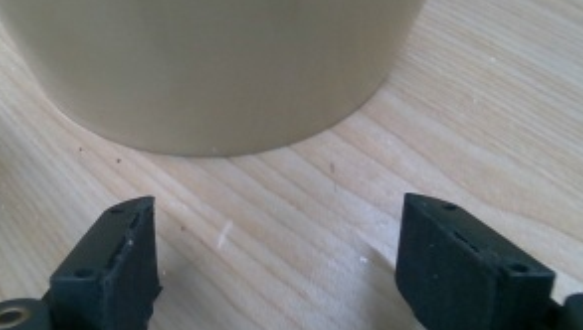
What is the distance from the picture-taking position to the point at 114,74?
0.329ft

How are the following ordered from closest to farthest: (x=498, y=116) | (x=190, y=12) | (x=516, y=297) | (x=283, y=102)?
(x=516, y=297) → (x=190, y=12) → (x=283, y=102) → (x=498, y=116)

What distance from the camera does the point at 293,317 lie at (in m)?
0.101

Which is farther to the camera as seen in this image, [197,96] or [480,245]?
[197,96]

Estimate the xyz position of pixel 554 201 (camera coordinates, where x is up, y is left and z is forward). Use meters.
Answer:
(-0.010, -0.072, 0.128)

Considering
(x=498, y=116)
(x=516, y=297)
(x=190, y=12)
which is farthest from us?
(x=498, y=116)

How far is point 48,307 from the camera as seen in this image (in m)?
0.057

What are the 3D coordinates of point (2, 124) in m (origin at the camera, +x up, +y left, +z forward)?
(0.013, 0.089, 0.124)

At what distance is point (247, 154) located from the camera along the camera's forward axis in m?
0.127

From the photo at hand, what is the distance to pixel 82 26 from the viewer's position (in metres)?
0.090

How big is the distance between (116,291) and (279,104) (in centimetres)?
6.8

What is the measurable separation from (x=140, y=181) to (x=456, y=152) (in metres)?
0.092

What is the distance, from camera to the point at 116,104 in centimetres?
10.9

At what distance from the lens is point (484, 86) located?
0.150 m

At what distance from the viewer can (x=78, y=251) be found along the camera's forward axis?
64mm

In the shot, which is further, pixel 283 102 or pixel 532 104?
pixel 532 104

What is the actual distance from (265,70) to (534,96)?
3.75 inches

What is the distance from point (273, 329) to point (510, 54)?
0.125m

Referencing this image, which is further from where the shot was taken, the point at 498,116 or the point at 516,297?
the point at 498,116

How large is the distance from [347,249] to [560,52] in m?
0.109

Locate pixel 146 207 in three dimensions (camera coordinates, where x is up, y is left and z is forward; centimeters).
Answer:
(-0.8, 2.9, 8.3)

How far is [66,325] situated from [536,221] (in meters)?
0.118

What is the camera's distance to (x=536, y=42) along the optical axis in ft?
0.540
